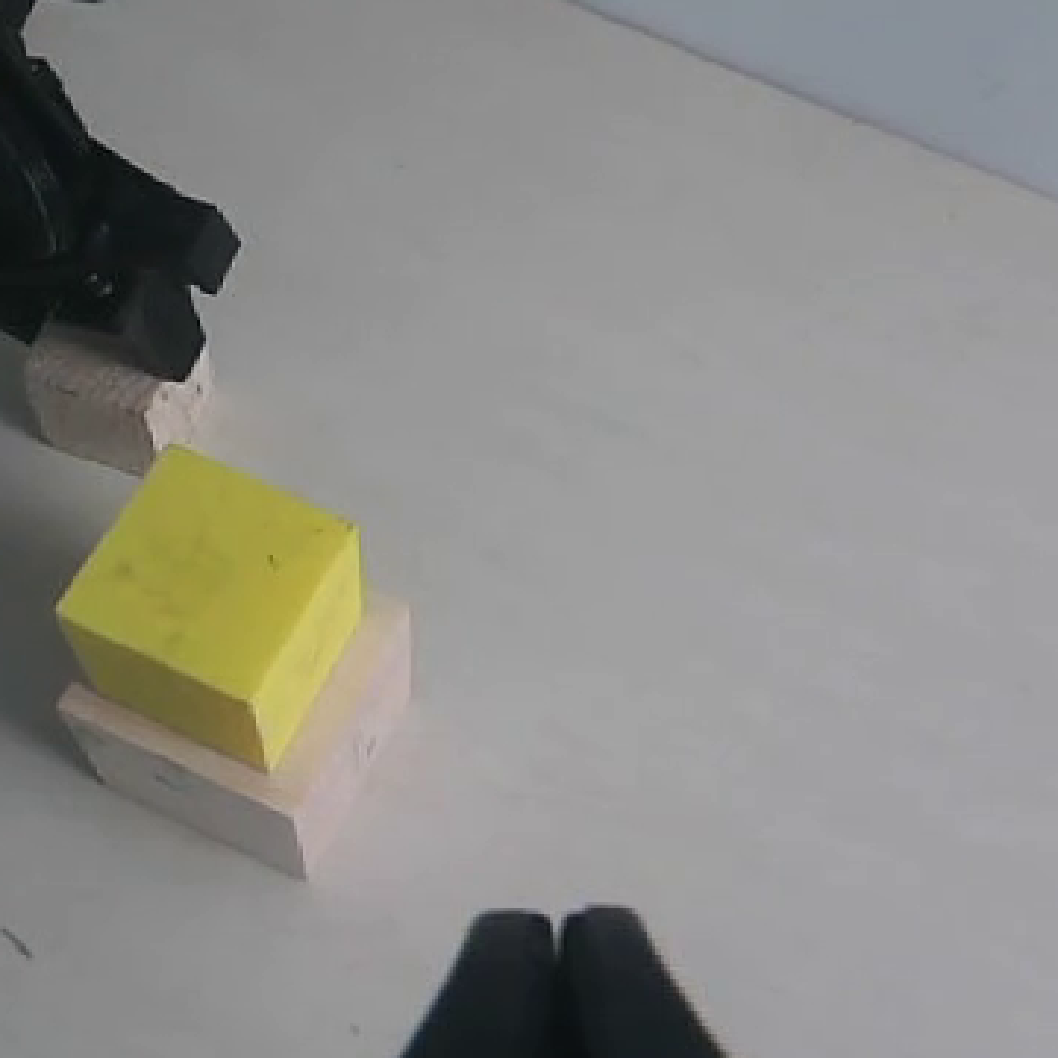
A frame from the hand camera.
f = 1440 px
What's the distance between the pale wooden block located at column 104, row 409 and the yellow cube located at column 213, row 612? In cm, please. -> around 17.9 centimetres
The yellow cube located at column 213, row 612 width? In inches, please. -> around 3.0 inches
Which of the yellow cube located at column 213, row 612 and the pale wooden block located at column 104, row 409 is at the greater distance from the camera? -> the pale wooden block
